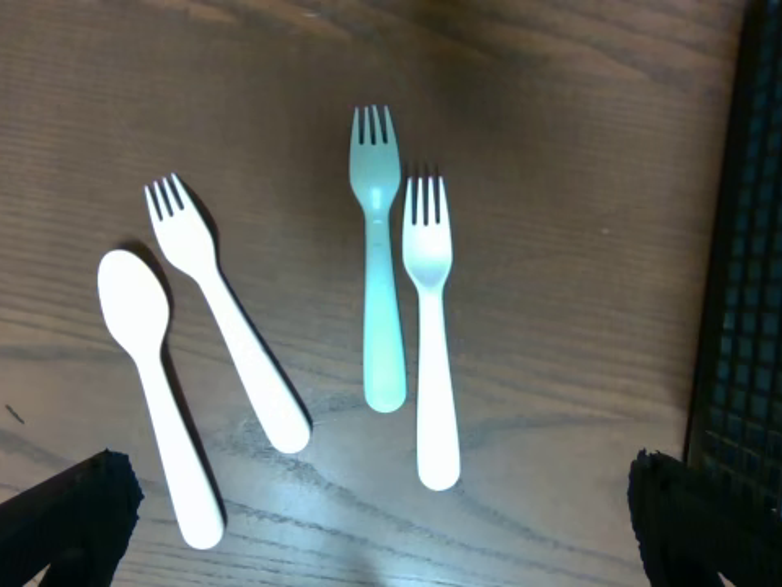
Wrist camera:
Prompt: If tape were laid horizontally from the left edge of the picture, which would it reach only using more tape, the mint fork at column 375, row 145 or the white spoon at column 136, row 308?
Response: the mint fork

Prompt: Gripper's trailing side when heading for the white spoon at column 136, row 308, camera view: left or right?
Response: right

